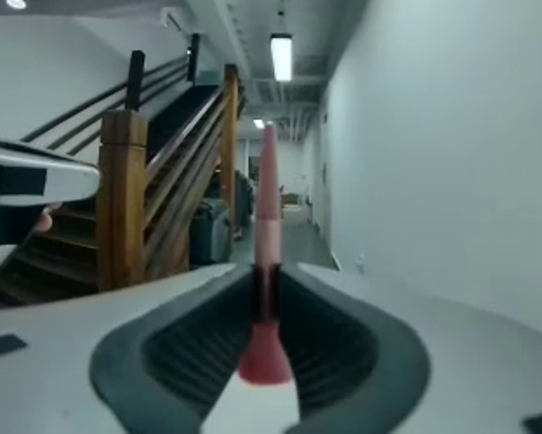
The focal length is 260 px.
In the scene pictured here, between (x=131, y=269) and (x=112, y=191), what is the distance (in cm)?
35.5

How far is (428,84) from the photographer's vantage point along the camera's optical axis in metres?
0.785

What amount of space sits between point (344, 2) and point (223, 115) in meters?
1.783

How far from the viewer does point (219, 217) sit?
8.358ft

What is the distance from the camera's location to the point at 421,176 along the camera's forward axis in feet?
3.108

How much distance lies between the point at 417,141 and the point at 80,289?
208.7 cm

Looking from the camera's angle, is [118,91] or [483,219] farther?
[118,91]

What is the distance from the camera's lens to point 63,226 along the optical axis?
1957 mm

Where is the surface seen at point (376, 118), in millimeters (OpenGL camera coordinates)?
(642, 560, -1432)

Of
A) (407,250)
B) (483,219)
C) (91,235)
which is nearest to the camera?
(483,219)

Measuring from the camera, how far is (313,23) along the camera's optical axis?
7.055 feet

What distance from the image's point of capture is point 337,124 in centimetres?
265.3

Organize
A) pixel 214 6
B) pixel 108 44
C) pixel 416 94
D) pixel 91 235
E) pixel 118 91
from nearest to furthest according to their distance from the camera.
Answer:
pixel 416 94 → pixel 214 6 → pixel 91 235 → pixel 108 44 → pixel 118 91

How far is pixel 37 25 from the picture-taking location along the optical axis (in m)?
1.358

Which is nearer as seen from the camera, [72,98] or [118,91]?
[72,98]

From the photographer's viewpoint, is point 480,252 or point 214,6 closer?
point 480,252

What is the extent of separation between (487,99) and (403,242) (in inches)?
29.86

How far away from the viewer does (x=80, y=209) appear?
6.889ft

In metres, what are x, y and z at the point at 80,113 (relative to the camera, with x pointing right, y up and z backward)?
(-2.016, 0.957, -2.227)

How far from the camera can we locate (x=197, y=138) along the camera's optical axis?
1.976m

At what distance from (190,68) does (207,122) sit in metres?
3.008

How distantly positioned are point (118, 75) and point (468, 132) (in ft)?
11.601

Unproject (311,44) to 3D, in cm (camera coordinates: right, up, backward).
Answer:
(50.8, 200.8, -261.2)
